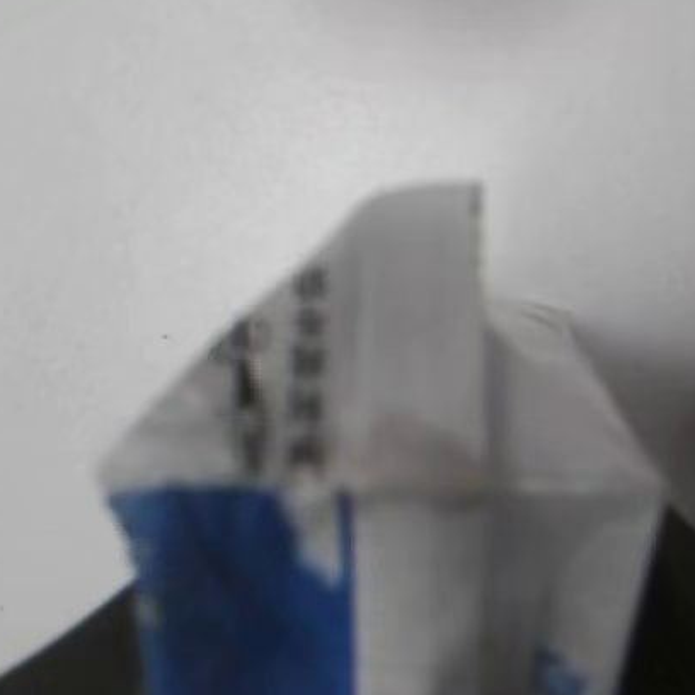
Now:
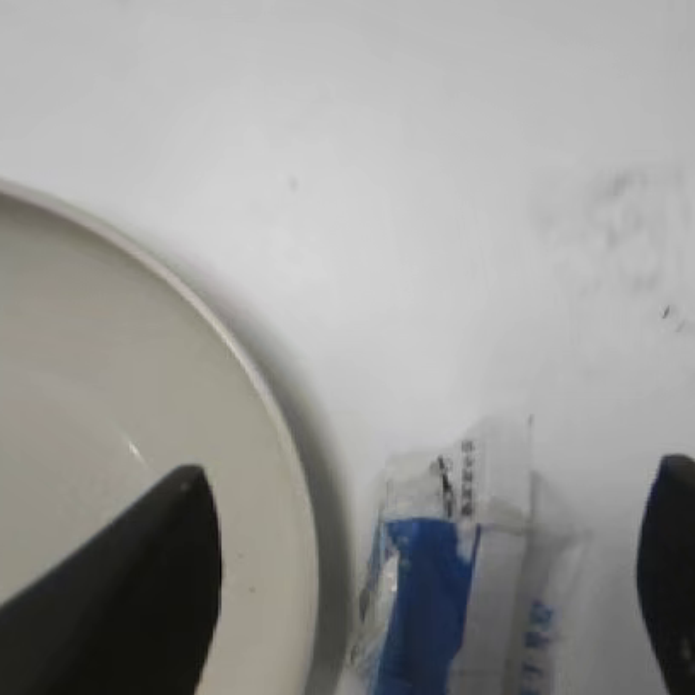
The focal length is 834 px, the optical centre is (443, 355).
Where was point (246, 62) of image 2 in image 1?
out of view
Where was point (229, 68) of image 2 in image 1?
out of view
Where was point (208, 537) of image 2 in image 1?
on the gripper
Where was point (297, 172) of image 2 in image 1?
out of view
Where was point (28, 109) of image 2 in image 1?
out of view
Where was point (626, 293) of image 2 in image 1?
out of view
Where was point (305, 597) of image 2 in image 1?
out of view
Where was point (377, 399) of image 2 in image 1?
out of view
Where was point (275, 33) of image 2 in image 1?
out of view
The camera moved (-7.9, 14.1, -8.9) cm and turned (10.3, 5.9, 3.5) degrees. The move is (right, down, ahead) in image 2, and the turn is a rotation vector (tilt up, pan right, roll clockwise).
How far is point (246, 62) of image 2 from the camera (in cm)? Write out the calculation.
Match in image 1: out of view, so can't triangulate
Estimated depth ≈ 20.8 cm
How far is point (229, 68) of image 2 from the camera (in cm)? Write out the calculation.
Match in image 1: out of view, so can't triangulate
Estimated depth ≈ 20.9 cm
